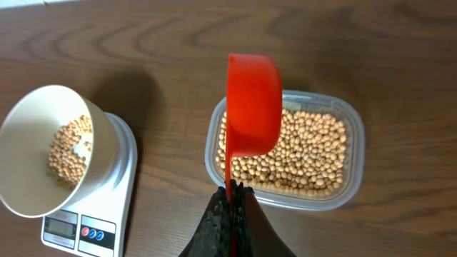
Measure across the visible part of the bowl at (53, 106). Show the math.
Actual span ≈ 16.3 cm
Edges: (59, 86), (59, 208)
Apparent span = 208 − 86 = 122 px
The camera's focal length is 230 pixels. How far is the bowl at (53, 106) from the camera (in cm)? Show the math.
Depth = focal length × actual span / apparent span = 230 × 16.3 / 122 = 30.7 cm
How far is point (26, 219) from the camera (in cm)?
40.8
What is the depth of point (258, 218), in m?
0.07
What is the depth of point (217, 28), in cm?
37.7
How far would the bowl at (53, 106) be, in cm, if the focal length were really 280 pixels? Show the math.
Depth = focal length × actual span / apparent span = 280 × 16.3 / 122 = 37.4 cm
